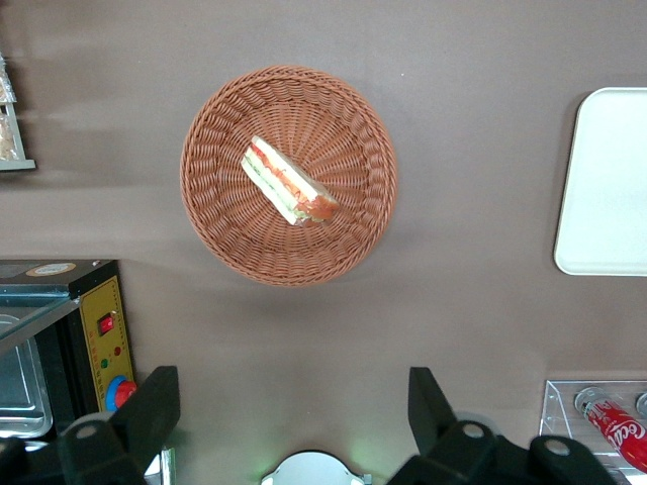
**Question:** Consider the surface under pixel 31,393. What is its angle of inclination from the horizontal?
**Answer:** ~10 deg

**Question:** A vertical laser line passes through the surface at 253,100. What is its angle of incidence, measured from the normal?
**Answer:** ~56 deg

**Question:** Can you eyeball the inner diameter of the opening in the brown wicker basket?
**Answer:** ~274mm

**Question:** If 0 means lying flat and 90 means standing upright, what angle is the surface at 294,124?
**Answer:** ~4 deg

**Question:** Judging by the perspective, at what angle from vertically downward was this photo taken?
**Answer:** ~14 deg

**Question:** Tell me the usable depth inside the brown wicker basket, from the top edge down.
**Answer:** ~41mm

